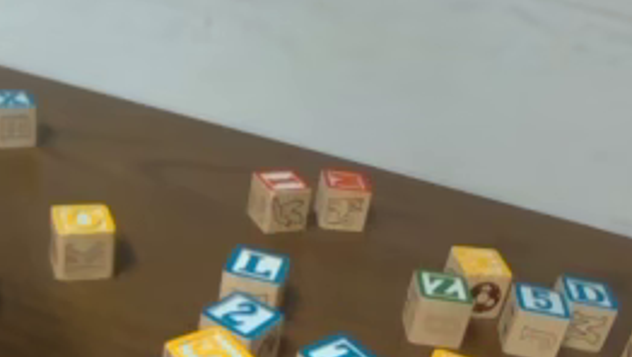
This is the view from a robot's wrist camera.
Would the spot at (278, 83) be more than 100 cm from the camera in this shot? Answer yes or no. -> No
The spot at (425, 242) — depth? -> About 0.534 m from the camera.
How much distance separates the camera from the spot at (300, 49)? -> It's 0.617 m away.
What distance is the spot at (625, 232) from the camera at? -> 0.607 m from the camera.
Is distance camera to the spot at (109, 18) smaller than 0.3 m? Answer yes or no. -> No
